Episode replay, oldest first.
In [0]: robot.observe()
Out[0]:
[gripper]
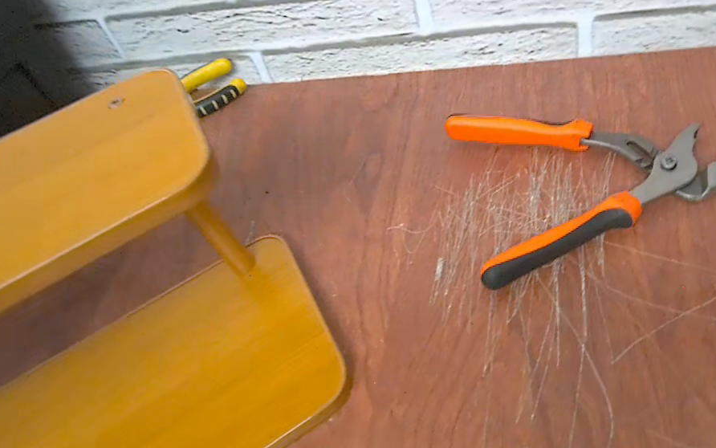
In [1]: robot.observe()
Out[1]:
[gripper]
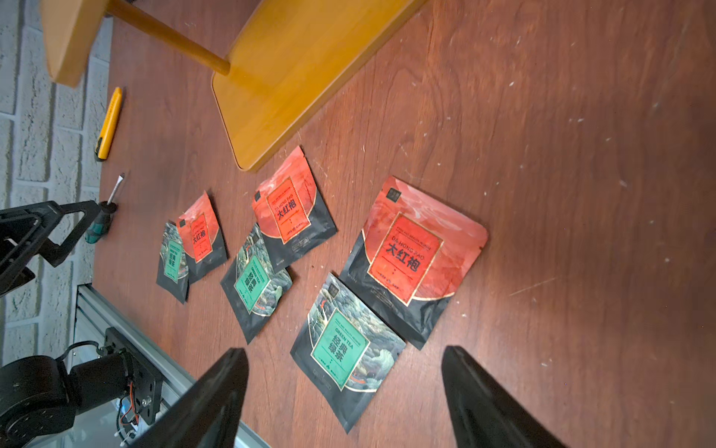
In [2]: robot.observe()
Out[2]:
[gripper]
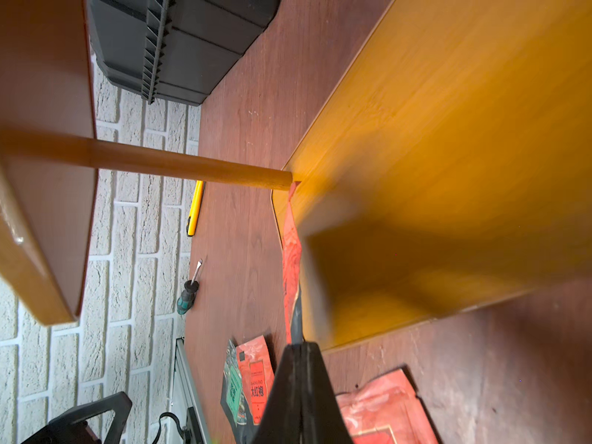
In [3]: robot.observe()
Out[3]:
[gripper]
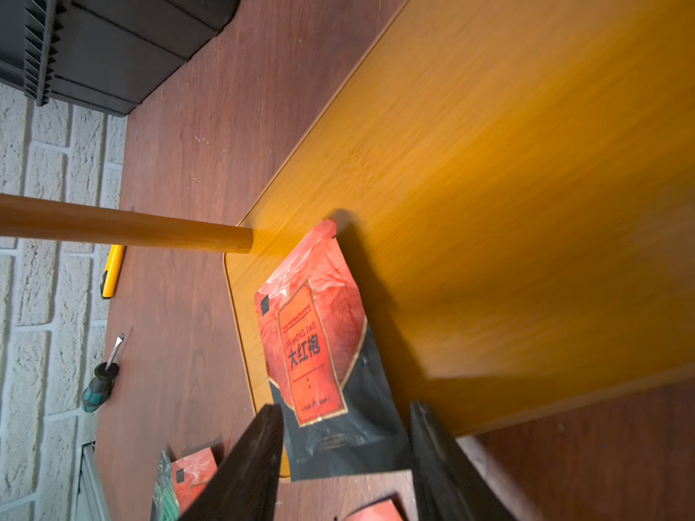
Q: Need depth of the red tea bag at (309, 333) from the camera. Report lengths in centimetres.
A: About 12.5 centimeters.
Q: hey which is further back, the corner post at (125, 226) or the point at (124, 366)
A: The point at (124, 366).
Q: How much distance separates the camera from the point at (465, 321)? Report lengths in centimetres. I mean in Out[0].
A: About 32.5 centimeters.
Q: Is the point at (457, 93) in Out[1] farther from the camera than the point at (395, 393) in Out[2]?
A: Yes.
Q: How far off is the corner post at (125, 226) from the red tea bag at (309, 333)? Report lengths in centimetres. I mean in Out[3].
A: About 9.5 centimeters.
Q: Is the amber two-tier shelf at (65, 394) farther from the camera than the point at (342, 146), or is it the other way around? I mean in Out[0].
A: The point at (342, 146).
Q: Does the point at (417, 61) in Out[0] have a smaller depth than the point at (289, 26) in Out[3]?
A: No.
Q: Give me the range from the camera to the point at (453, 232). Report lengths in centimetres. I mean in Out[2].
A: About 9.6 centimeters.
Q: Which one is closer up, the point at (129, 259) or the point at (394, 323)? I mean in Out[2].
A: The point at (394, 323).
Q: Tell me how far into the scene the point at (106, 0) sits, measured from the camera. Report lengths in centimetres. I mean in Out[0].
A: About 56.2 centimeters.
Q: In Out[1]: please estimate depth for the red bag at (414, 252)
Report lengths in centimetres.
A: About 18.1 centimeters.
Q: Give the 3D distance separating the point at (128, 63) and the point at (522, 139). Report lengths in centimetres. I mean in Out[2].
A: About 51.4 centimeters.
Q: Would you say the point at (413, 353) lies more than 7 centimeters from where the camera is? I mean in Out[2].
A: Yes.
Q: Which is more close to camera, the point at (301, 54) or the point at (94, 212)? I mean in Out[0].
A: The point at (94, 212).
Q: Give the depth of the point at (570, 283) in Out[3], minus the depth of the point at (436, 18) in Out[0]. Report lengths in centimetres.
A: -39.9 centimeters.
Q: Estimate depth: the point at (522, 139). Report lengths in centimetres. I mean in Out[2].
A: About 7.8 centimeters.
